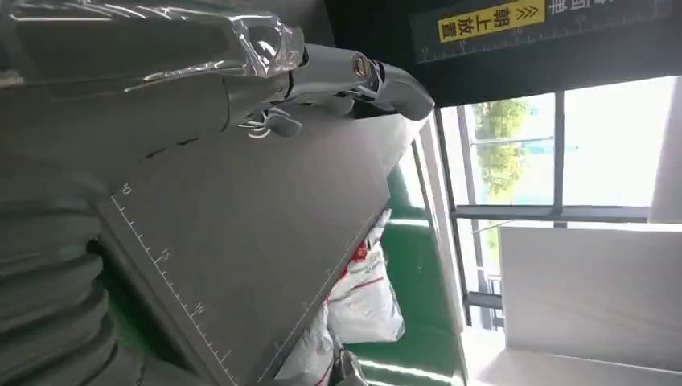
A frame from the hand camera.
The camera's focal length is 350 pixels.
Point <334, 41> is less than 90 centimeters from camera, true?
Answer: yes
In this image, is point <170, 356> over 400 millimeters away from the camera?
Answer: no
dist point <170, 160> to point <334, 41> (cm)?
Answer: 25.3 centimeters
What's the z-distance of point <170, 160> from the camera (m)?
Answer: 0.230 meters
